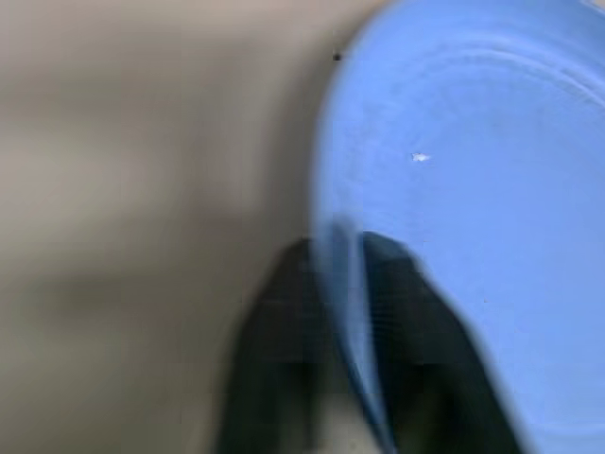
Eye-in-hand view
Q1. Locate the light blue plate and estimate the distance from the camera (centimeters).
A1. 473,189, 13.2cm

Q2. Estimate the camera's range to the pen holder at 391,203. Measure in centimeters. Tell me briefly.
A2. I can't find the pen holder in this picture.

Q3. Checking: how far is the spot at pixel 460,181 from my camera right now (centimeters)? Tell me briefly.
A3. Close to 13.1cm.

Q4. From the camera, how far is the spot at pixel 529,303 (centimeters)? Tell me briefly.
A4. Depth: 12.3cm.

